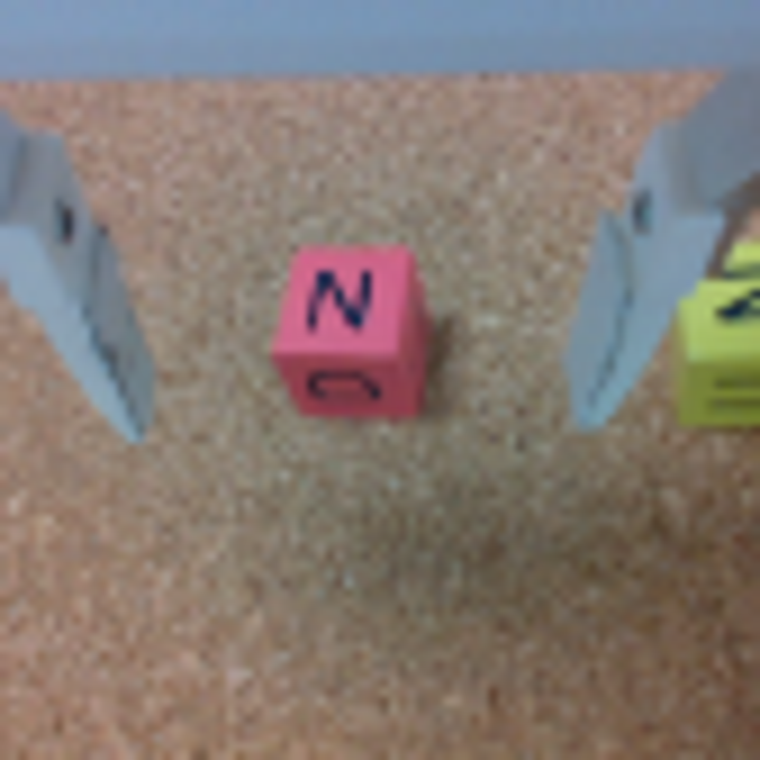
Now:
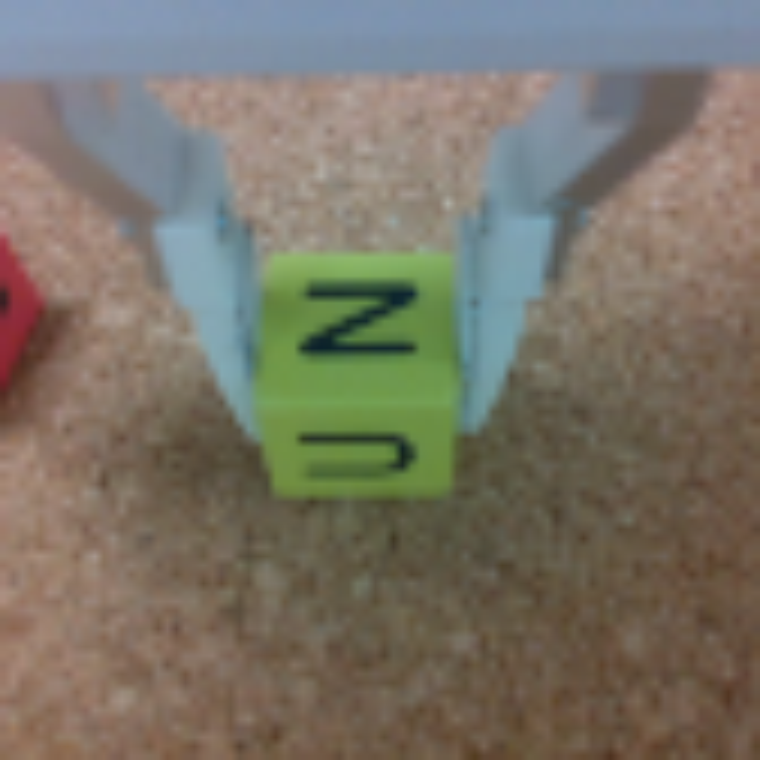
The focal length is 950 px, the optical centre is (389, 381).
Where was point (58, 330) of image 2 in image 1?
[446, 337]
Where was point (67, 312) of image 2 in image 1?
[449, 322]
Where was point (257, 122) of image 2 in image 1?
[548, 154]
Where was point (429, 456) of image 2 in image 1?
out of view
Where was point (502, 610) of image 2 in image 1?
out of view
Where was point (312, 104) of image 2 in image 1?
[588, 134]
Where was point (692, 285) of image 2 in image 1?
out of view
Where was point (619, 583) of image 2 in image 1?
out of view
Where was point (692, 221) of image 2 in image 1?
out of view
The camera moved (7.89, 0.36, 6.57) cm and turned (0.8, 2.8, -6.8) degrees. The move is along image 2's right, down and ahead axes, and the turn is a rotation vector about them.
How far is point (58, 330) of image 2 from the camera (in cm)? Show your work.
In image 1: (446, 337)
Lens distortion: small
Without the rotation = (446, 337) rotated by (-0.8, -2.8, 6.8) degrees = (404, 355)
Parallax in x = 404 - 58 = 346 px
Pixels from centre = 404 - 389 = 15 px
Depth = (focal length * move right - pixels from centre * move ahead) / parallax = (950 * 7.89 - 15 * 6.57) / 346 = (7495.5 - 98.55) / 346 = 7396.95 / 346 = 21.4 cm
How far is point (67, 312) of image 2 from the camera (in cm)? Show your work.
In image 1: (449, 322)
Lens distortion: small
Without the rotation = (449, 322) rotated by (-0.8, -2.8, 6.8) degrees = (408, 340)
Parallax in x = 408 - 67 = 341 px
Pixels from centre = 408 - 389 = 19 px
Depth = (focal length * move right - pixels from centre * move ahead) / parallax = (950 * 7.89 - 19 * 6.57) / 341 = (7495.5 - 124.83) / 341 = 7370.67 / 341 = 21.6 cm
